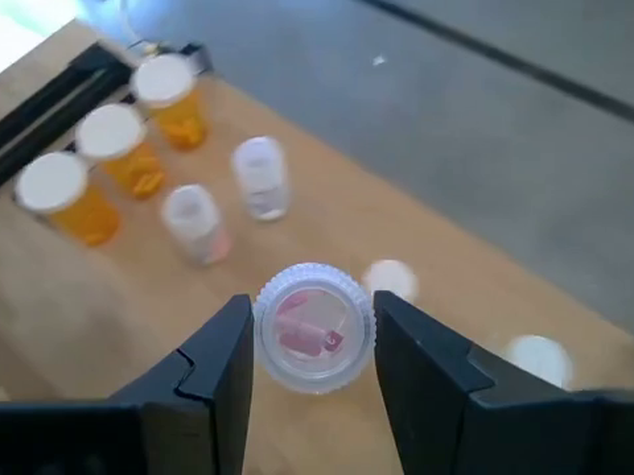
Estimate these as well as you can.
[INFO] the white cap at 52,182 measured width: 2.0 in
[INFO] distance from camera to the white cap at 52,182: 11.1 in
